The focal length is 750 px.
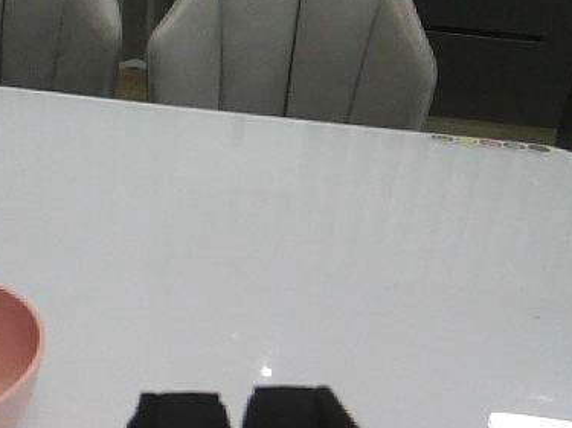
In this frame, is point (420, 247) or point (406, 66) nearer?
point (420, 247)

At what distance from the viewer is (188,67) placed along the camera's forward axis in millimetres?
1267

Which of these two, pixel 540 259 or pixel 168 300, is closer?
pixel 168 300

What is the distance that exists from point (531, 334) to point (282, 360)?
180mm

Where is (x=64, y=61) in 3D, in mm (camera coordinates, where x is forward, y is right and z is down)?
(1318, -392, -271)

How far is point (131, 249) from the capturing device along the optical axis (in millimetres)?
558

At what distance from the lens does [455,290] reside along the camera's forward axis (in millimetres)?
567

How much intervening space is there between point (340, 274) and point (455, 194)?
23.1 centimetres

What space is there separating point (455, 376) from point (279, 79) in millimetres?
957

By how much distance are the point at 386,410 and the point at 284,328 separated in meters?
0.09

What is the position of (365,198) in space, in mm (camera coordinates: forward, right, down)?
(708, 73, -14)

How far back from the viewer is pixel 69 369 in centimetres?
41.3

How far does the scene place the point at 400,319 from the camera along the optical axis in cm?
51.7

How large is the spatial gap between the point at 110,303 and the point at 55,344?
0.192 ft

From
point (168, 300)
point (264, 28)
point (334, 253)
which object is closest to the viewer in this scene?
point (168, 300)

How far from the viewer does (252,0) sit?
1.32 m

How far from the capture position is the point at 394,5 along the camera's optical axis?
50.50 inches

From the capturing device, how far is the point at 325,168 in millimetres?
772

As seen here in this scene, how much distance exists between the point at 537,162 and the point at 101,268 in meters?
0.54

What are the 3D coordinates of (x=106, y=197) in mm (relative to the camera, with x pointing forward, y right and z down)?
(639, -155, -15)

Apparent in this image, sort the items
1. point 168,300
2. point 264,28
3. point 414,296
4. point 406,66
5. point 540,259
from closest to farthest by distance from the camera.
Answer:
point 168,300 < point 414,296 < point 540,259 < point 406,66 < point 264,28

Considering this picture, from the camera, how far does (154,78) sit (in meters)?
1.24

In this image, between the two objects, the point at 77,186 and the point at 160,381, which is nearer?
the point at 160,381
